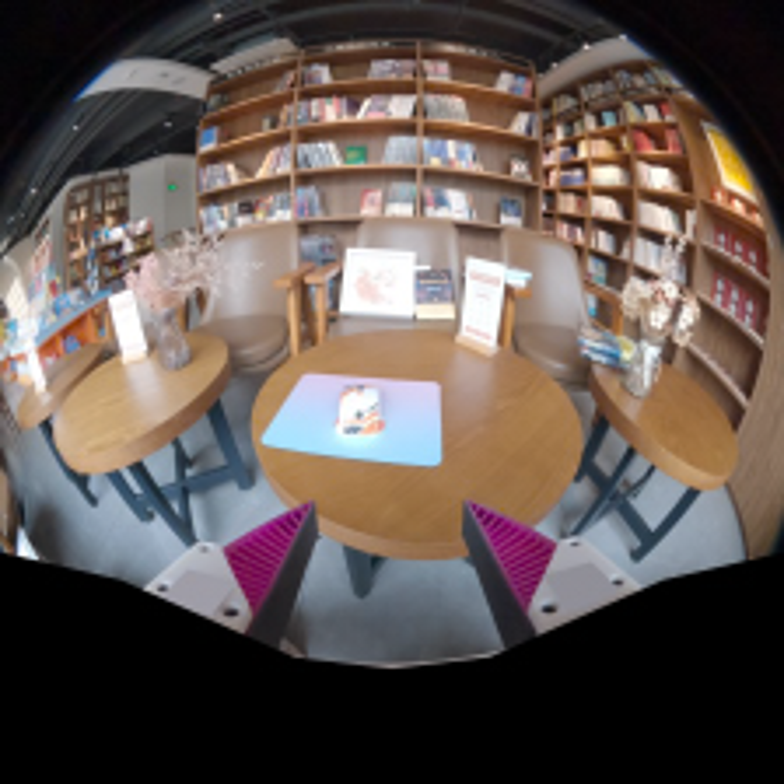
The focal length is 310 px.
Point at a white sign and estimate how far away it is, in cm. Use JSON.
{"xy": [376, 281], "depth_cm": 116.6}
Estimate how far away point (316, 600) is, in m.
0.647
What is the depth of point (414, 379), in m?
0.585
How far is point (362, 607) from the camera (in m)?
0.640
